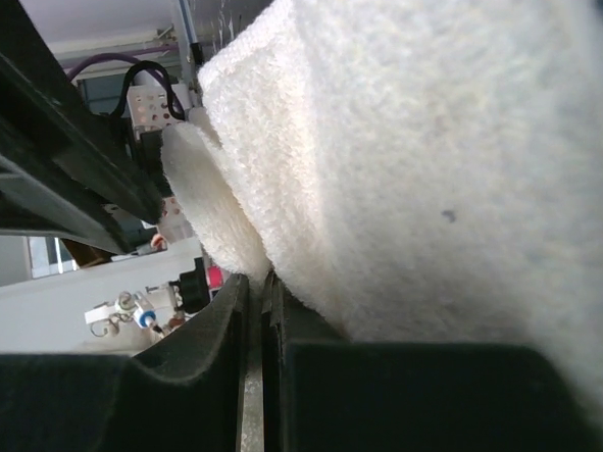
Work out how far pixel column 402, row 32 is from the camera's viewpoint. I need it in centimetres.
About 6.7 cm.
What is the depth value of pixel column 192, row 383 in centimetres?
About 4.6 cm.
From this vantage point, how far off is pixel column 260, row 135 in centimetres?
About 10.8 cm.
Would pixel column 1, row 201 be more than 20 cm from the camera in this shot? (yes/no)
No.
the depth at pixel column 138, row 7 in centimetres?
About 61.7 cm.
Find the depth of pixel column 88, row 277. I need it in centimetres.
About 224.8 cm.
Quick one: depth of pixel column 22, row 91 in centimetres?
About 11.7 cm.
